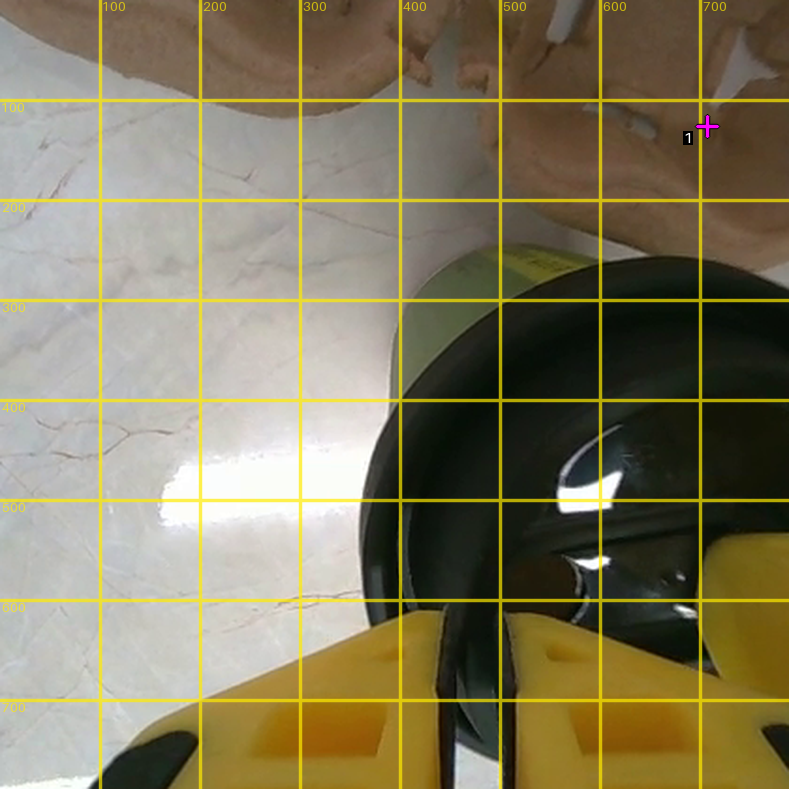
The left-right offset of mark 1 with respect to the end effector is 0.06m right.
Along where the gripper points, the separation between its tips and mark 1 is 0.14m.
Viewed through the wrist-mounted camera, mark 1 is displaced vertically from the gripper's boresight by 0.04m up.
